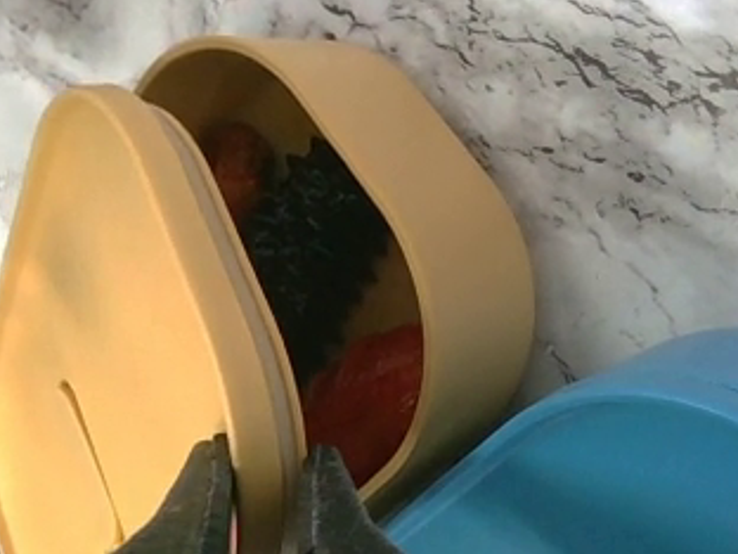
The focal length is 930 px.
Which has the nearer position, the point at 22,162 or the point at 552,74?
the point at 552,74

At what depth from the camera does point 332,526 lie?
10.2cm

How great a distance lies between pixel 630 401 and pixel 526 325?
0.052 meters

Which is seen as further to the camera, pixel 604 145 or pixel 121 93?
pixel 604 145

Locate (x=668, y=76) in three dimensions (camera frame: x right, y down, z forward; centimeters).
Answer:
(5.4, -3.6, 17.3)

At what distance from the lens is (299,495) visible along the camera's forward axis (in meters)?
0.114

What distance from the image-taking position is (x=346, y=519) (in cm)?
10.5

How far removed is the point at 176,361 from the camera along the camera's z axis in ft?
0.503

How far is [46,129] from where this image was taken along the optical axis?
17.1cm

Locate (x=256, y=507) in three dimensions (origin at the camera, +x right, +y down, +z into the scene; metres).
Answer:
(-0.014, 0.028, 0.110)

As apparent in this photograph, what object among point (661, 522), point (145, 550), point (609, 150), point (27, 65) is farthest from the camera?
point (27, 65)

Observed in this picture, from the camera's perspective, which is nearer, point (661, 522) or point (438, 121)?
point (661, 522)

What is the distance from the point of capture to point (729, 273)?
0.561 ft

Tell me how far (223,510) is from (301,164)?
10.5 cm

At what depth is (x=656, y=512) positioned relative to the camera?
0.442ft

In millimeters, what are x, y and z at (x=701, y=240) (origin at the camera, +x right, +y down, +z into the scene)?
(61, -6, 174)

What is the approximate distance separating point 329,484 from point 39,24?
0.236 m

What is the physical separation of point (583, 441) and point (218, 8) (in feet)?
0.522

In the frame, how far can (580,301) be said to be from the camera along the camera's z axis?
0.192 m

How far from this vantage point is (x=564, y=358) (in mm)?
196

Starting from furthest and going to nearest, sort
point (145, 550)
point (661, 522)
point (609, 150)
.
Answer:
point (609, 150) → point (661, 522) → point (145, 550)

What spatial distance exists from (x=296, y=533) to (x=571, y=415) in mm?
56

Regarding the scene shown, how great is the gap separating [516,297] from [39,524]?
15.4 centimetres
